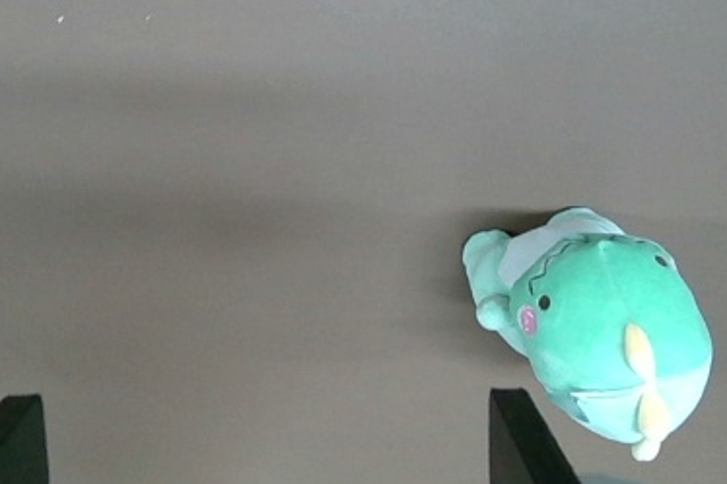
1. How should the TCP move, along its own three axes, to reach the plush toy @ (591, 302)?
6.2 inches right, then 2.2 inches down, then 8.8 inches forward.
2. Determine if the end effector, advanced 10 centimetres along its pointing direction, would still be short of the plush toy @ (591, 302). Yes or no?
Yes.
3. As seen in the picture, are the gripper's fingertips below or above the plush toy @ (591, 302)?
Below.
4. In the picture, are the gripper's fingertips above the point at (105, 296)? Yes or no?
No.
